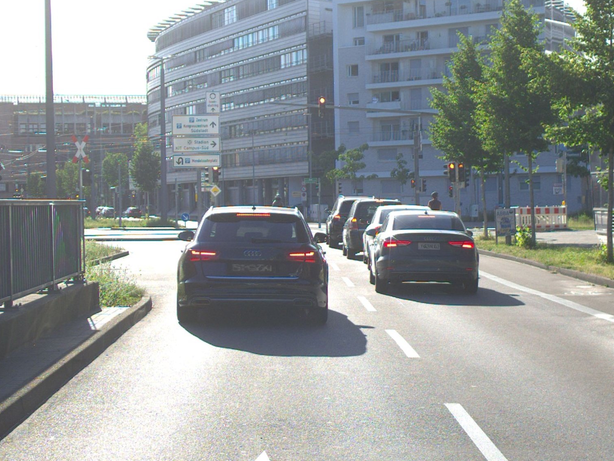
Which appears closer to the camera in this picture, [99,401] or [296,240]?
[99,401]

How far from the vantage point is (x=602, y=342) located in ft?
51.5

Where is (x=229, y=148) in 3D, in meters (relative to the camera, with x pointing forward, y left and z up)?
(57.85, 3.21, 3.37)

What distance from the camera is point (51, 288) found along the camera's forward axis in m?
14.7

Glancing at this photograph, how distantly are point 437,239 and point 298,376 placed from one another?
11.1m

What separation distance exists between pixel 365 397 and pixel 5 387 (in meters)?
2.79

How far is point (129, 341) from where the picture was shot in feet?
49.4

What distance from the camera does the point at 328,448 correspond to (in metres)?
8.77

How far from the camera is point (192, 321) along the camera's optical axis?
16635 millimetres

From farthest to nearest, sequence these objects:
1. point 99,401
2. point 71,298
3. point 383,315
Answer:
point 383,315 → point 71,298 → point 99,401

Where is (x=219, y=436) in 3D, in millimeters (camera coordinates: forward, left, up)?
(9181, 574, -1339)

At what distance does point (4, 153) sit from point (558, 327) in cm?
3771

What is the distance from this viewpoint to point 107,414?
398 inches

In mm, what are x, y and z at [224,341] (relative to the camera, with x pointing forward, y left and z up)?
(15127, 889, -1193)

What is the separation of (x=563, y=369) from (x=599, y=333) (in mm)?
4112

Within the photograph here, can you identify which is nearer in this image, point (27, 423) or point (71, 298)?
point (27, 423)

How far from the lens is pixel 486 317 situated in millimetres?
19059

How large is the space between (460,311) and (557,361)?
20.2 feet

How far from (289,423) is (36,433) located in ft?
5.77

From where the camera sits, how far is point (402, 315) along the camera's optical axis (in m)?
19.2

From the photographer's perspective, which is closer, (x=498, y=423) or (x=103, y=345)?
(x=498, y=423)

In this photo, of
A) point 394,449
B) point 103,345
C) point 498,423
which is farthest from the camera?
point 103,345

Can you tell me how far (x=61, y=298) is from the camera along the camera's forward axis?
15020 millimetres
